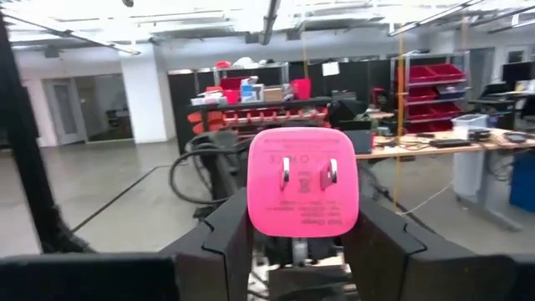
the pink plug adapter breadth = 3.5 cm
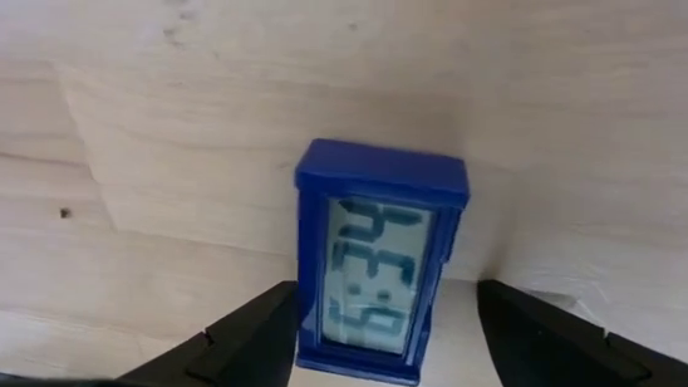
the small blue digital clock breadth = 3.2 cm
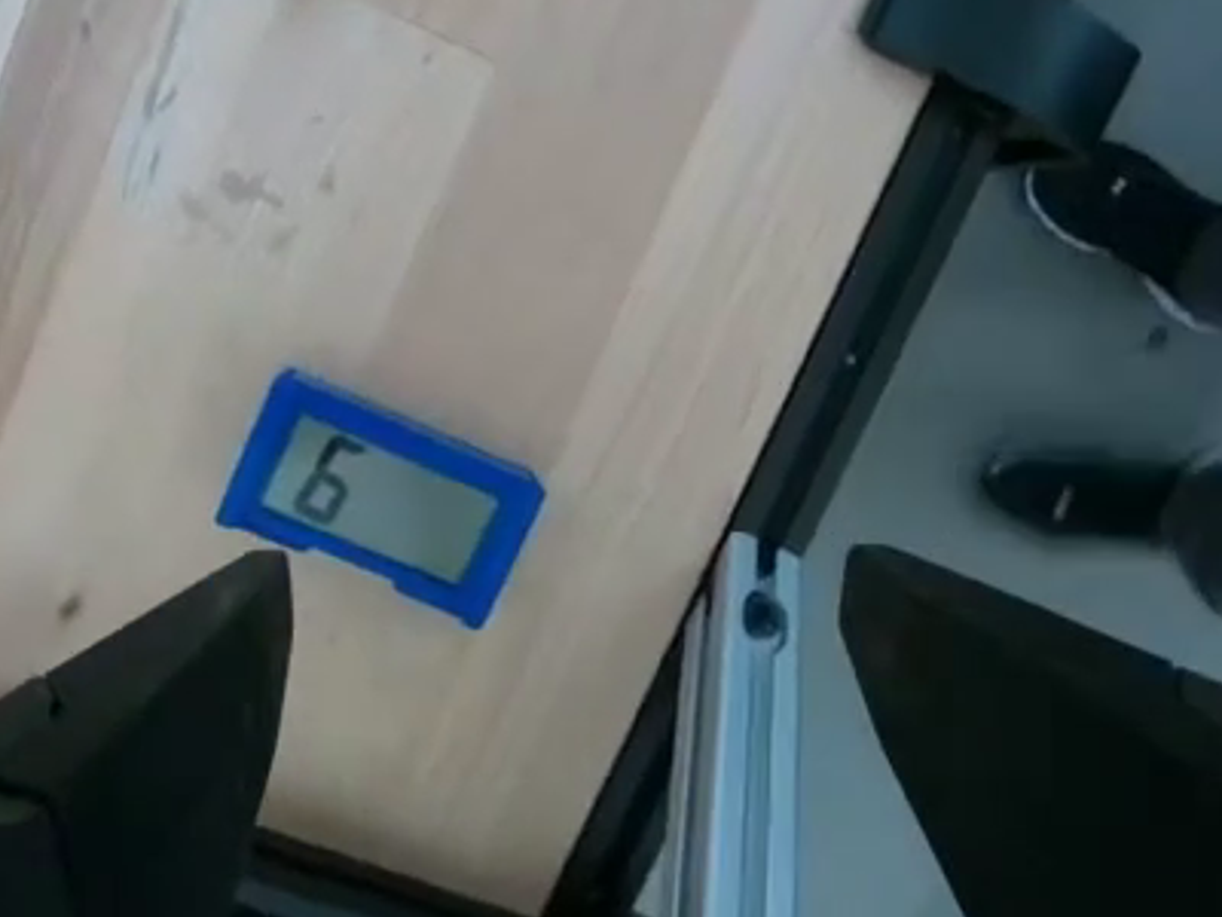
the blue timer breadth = 3.3 cm
